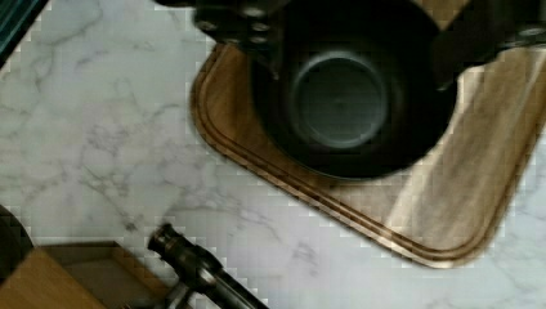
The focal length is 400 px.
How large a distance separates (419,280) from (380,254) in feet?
0.14

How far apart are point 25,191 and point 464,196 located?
1.377 feet

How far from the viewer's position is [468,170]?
0.38 meters

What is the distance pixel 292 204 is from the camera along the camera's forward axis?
382 mm

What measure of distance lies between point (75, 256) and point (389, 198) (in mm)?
265

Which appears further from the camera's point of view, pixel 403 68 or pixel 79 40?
pixel 79 40

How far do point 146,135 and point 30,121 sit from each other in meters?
0.12

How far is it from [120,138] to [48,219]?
102 mm

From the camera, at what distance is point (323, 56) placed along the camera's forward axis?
0.39m

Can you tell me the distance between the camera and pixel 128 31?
0.42 metres

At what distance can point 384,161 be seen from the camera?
0.34m

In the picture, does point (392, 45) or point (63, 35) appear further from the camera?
point (63, 35)

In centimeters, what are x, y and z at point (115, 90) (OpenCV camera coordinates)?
(-16.7, -6.1, 40.8)

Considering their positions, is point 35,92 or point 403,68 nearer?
point 403,68

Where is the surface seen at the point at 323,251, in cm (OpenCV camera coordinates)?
(4.2, 9.5, 37.4)

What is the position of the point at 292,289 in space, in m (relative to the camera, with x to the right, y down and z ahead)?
(0.013, 0.128, 0.368)

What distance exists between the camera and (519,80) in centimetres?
39.2

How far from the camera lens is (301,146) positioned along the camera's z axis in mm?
363

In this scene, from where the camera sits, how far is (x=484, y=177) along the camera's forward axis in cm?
37.4

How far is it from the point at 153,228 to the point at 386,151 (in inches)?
9.05

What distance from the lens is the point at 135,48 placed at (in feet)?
1.37
